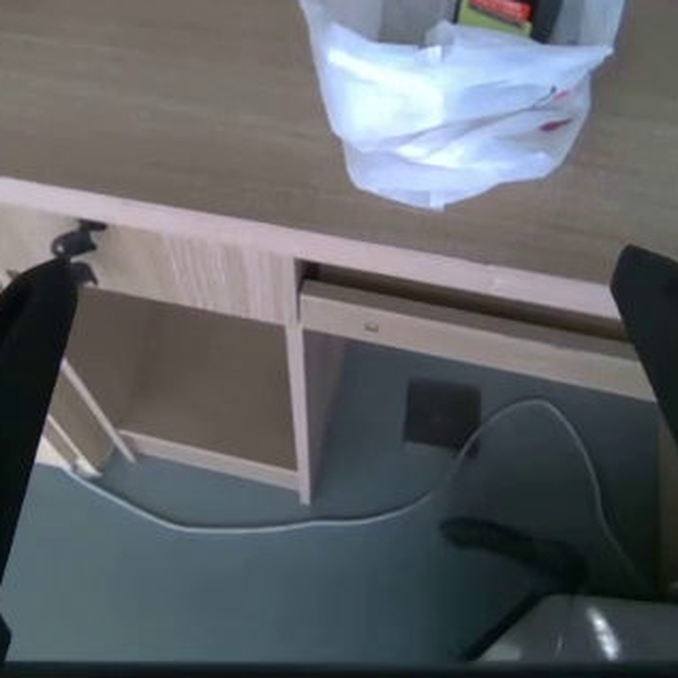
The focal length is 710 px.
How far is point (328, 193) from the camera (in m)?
0.413
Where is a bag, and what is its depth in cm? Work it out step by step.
Pixel: (454, 99)
Endpoints: (315, 58), (604, 58)
Span in pixels = 604 - 315 = 289 px
True span ≈ 15.1 cm
Distance from the camera = focal length * true span / span in pixels = 710 * 15.1 / 289 = 37.1 cm
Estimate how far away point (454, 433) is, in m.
1.044
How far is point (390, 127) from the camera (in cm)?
36.3
